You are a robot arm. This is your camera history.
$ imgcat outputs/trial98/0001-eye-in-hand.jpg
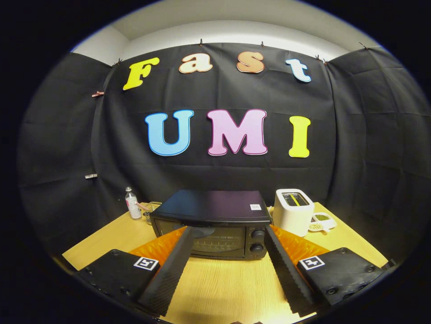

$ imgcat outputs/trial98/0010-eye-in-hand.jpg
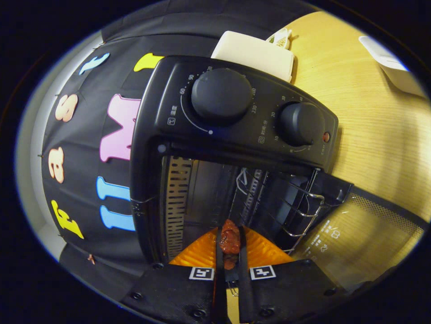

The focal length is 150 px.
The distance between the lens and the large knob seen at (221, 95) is 7.1 centimetres.
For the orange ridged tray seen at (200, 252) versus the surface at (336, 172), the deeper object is the surface at (336, 172).
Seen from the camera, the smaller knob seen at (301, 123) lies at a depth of 8.0 centimetres.
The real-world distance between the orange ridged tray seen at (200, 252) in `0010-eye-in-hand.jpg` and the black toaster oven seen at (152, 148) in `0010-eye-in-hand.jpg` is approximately 8.4 centimetres.
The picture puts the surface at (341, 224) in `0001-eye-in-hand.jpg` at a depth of 41.0 centimetres.
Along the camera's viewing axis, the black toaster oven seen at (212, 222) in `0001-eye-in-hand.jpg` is 33.4 centimetres out.
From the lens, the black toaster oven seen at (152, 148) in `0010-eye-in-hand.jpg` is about 8.2 centimetres away.
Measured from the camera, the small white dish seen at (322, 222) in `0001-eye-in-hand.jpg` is 45.4 centimetres away.
